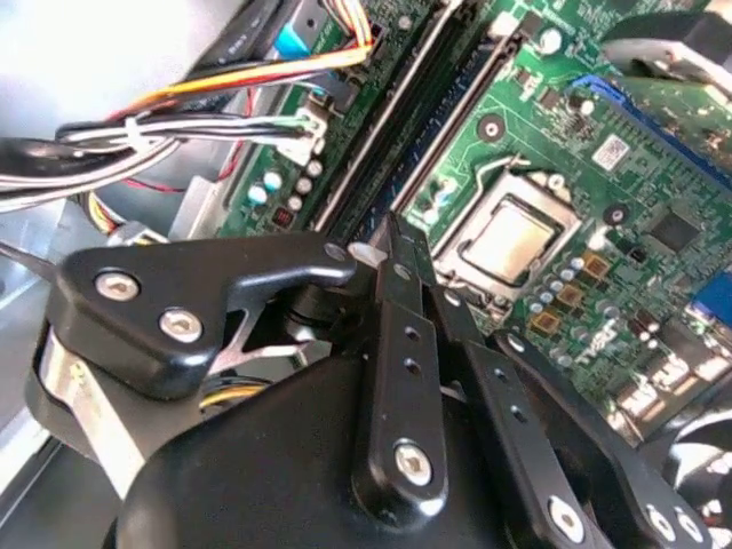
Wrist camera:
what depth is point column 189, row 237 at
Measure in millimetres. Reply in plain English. Seen from the camera, point column 189, row 237 lies at a depth of 220 millimeters.
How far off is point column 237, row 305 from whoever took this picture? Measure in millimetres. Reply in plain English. Seen from the camera, point column 237, row 305 lies at a depth of 94 millimeters.
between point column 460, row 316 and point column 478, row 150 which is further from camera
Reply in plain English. Seen from the camera, of point column 460, row 316 and point column 478, row 150 the further one is point column 478, row 150.
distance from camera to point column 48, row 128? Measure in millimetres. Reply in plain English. Measured from the camera, point column 48, row 128 is 205 millimeters away.
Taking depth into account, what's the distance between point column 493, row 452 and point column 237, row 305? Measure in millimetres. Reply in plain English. Point column 237, row 305 lies at a distance from point column 493, row 452 of about 57 millimeters.
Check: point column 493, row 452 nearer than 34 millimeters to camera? Nope
